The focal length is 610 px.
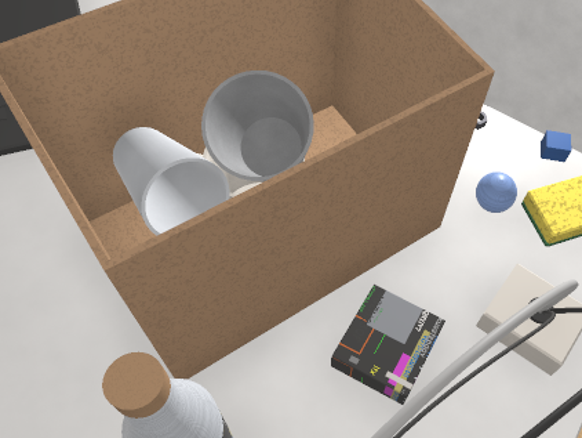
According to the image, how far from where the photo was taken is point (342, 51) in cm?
63.1

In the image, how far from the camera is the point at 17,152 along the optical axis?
69.2 cm

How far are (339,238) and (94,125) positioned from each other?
23.0 centimetres

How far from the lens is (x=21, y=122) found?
0.42 metres

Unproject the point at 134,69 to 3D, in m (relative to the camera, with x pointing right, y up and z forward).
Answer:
(-0.125, 0.120, 0.531)

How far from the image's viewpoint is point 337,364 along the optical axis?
538 millimetres

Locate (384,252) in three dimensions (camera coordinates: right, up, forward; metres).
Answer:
(0.092, -0.033, 0.591)

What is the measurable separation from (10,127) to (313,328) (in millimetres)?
387

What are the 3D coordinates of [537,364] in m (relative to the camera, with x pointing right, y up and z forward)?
(0.229, -0.135, 0.539)

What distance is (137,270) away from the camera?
0.38m

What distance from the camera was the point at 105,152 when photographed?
0.58 metres

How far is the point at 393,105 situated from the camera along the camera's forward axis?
58.9 cm

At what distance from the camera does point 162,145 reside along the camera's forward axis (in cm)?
51.5

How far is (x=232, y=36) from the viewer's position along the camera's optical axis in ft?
1.84
